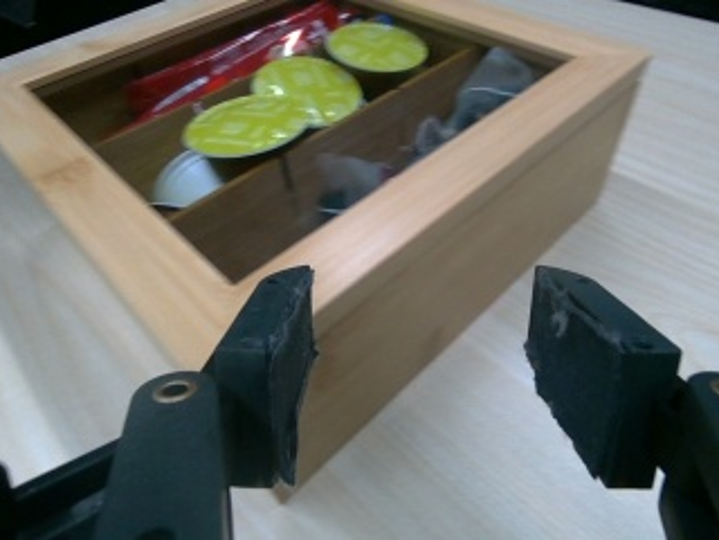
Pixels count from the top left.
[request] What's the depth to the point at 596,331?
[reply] 0.075 m
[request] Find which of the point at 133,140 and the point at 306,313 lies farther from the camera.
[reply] the point at 133,140
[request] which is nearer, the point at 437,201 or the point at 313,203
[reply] the point at 437,201
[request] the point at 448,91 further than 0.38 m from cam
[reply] no
